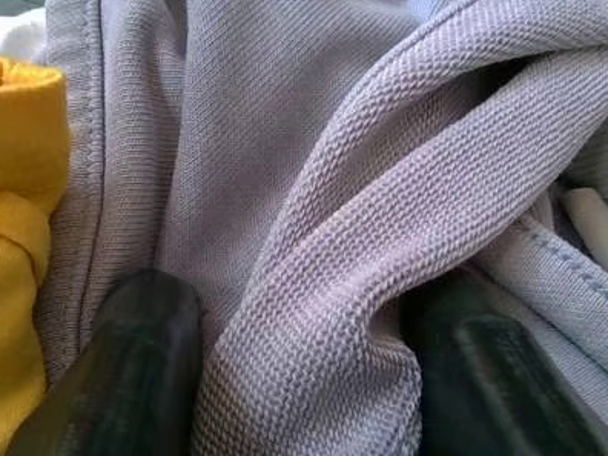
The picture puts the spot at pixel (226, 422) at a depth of 7.4 centimetres.
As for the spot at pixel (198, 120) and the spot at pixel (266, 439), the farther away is the spot at pixel (198, 120).
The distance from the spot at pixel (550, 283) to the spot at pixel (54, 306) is 7.2 centimetres.
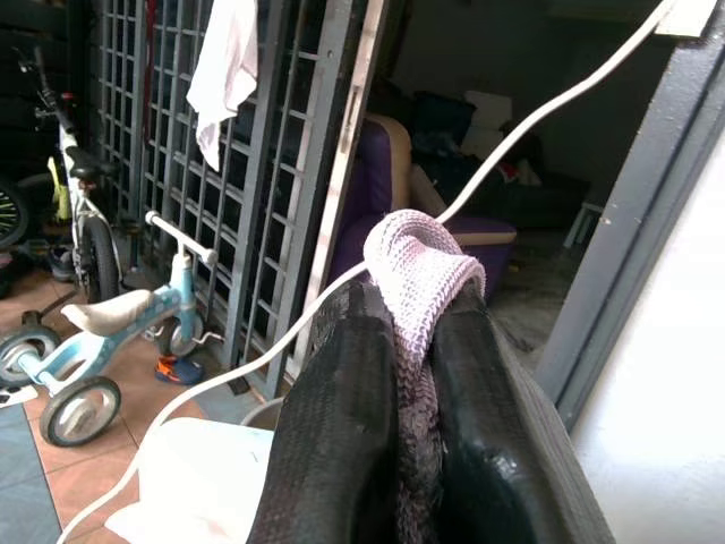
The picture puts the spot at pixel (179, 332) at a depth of 140.4 centimetres.
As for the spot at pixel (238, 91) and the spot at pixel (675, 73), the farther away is the spot at pixel (238, 91).
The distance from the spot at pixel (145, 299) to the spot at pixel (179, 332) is 18.1 centimetres.
